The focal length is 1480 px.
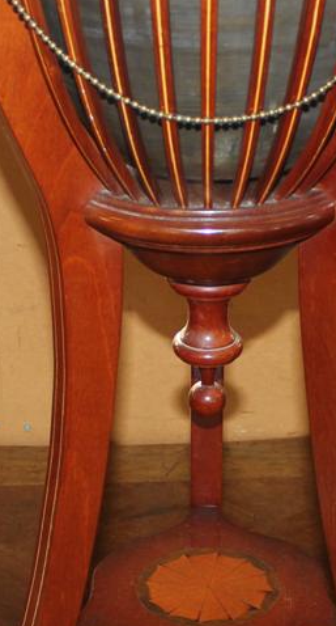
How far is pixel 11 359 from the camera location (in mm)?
2005

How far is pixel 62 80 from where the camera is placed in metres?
1.02

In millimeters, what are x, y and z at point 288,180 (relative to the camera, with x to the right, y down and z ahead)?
(85, -94, 1054)

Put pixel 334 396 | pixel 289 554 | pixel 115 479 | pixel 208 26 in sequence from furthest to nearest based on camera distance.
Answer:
pixel 115 479 → pixel 289 554 → pixel 334 396 → pixel 208 26

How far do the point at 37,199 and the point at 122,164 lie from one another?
0.07 meters

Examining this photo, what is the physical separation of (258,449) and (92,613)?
2.53 feet

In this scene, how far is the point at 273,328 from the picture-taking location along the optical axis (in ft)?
6.47

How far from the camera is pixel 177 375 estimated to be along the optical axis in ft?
6.52

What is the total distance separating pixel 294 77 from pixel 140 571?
0.54m

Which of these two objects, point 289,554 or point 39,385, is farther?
point 39,385

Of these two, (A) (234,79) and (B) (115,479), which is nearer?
(A) (234,79)

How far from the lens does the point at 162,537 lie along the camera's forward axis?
1402 millimetres

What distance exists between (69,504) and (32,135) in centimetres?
28

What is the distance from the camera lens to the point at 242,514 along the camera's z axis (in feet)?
5.97

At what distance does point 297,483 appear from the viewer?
190cm

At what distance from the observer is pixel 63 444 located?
3.64 ft

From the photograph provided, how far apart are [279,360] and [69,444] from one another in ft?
3.01

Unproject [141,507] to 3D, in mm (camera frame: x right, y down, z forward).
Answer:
(-32, 240, 1833)

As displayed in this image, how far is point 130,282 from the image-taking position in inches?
76.3

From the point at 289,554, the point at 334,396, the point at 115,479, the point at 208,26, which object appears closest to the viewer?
the point at 208,26

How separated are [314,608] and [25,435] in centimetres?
86

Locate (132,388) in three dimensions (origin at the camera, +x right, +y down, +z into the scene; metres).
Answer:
(-0.05, 0.10, 2.00)

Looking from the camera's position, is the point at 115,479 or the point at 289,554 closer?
the point at 289,554
